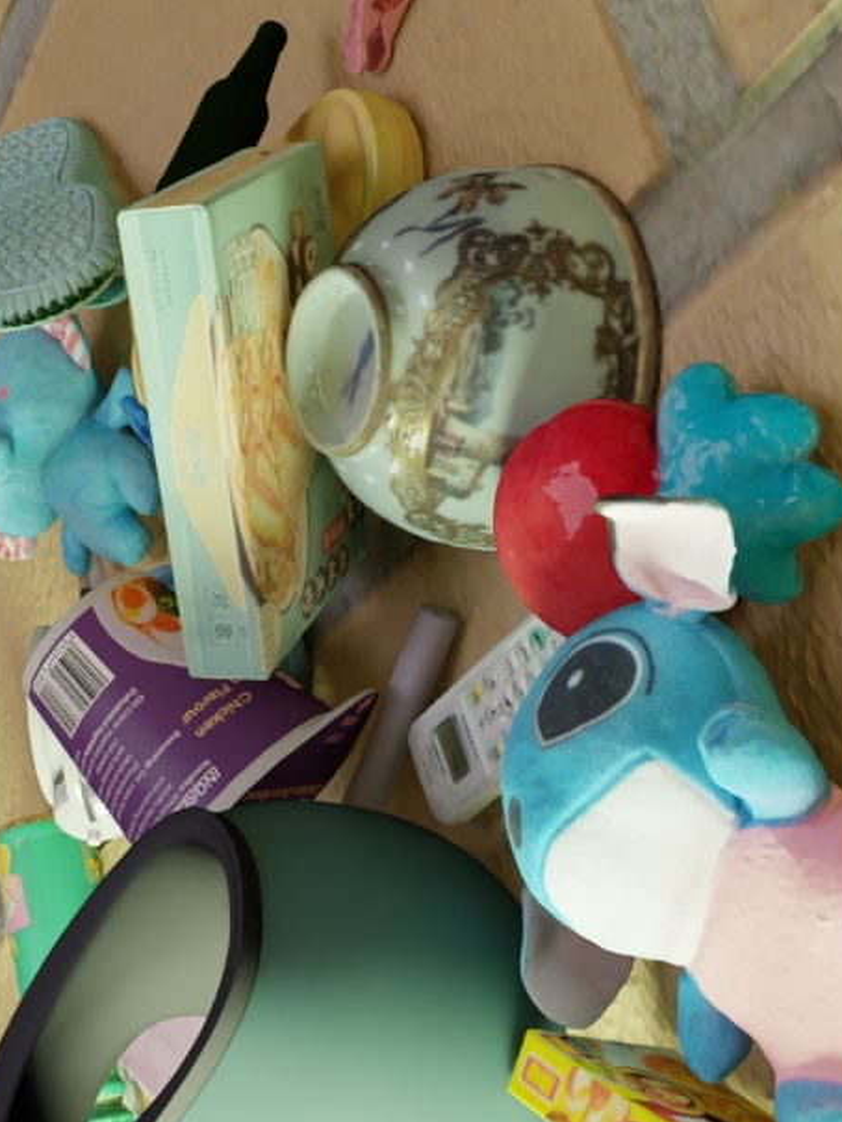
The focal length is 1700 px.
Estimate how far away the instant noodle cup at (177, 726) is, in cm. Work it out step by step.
Opposite edges: (24, 701), (377, 701)
Real span parallel to the image plane ~ 16.2 cm
Span in the image = 377 - 24 = 353 px
Depth = focal length * real span / span in the image = 1700 * 16.2 / 353 = 78.0 cm
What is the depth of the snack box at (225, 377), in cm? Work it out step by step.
Opposite edges: (218, 163), (272, 674)
Real span parallel to the image plane ~ 21.7 cm
Span in the image = sqrt((272 - 218)**2 + (674 - 163)**2) = 514 px
Depth = focal length * real span / span in the image = 1700 * 21.7 / 514 = 71.8 cm
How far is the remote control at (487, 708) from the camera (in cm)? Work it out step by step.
Opposite edges: (531, 617), (443, 824)
Real span parallel to the image plane ~ 9.2 cm
Span in the image = sqrt((531 - 443)**2 + (824 - 617)**2) = 225 px
Depth = focal length * real span / span in the image = 1700 * 9.2 / 225 = 69.5 cm
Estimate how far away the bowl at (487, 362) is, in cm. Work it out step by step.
Opposite edges: (336, 472), (622, 204)
Real span parallel to the image plane ~ 15.5 cm
Span in the image = sqrt((622 - 336)**2 + (472 - 204)**2) = 392 px
Depth = focal length * real span / span in the image = 1700 * 15.5 / 392 = 67.2 cm
